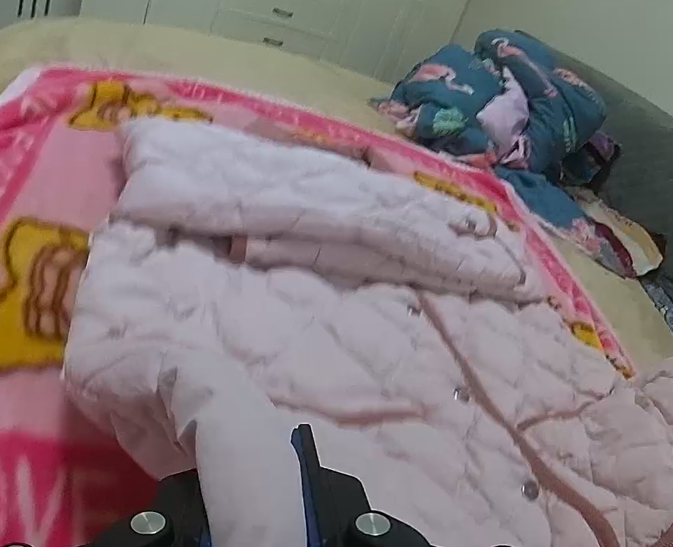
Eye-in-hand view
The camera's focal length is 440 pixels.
From the camera's viewpoint, the closer of the spot at [470, 482] and the spot at [223, 228] is the spot at [470, 482].
Of the spot at [550, 69] and the spot at [201, 95], the more distant from the viewpoint is the spot at [550, 69].
The estimated depth of the spot at [180, 3] from the camera is 2155mm.
The spot at [443, 172] appears at a camera distance of 945mm.
By my estimate, the spot at [204, 3] is 2210mm from the camera.
